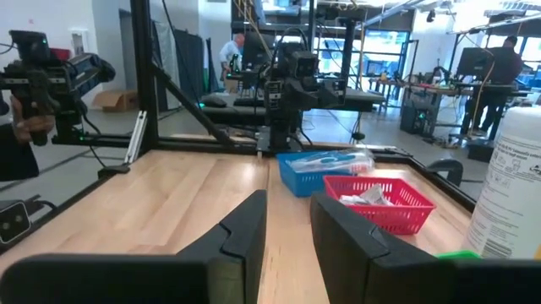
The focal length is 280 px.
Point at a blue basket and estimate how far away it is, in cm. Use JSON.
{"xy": [303, 182], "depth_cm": 53.0}
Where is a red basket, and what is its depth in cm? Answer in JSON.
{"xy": [401, 219], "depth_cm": 41.7}
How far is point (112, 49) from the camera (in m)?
4.527
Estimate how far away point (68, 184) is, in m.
0.584
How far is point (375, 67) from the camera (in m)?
4.348
